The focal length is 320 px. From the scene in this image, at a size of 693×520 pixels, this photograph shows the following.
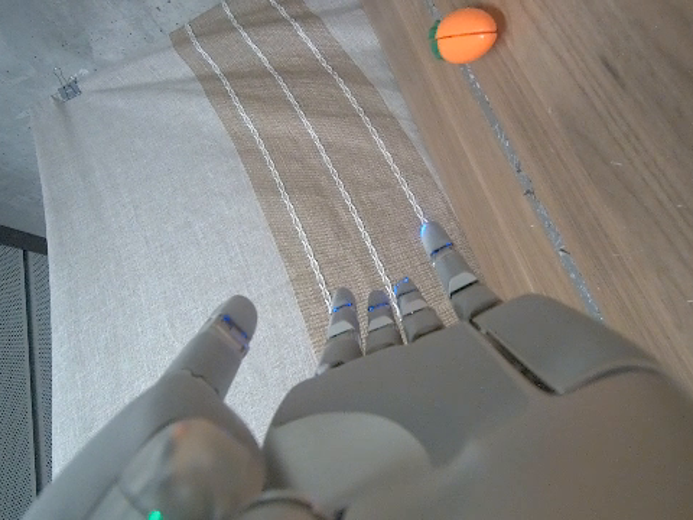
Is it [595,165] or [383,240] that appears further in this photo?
[383,240]

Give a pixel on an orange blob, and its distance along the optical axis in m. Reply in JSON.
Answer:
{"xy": [465, 33], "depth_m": 0.259}

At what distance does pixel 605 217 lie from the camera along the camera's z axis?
20.8cm

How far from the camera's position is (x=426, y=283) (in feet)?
1.79

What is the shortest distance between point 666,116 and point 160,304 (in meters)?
0.73

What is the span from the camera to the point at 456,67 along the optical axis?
14.14 inches

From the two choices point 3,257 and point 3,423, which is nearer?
point 3,423

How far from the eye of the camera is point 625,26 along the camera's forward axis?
0.15 meters

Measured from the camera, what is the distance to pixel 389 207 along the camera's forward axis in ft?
1.98

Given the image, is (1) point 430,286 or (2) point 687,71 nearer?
(2) point 687,71

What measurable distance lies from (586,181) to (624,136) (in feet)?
0.15

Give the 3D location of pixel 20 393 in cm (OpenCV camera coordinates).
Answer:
(-113.9, 43.5, 122.2)

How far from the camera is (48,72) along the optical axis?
3.096ft

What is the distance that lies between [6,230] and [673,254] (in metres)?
1.94

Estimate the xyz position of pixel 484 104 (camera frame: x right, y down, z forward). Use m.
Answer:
(0.143, -0.146, 0.325)

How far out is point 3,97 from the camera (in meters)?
0.97

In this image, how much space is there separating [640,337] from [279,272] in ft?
1.70

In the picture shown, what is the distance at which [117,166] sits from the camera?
2.582 feet
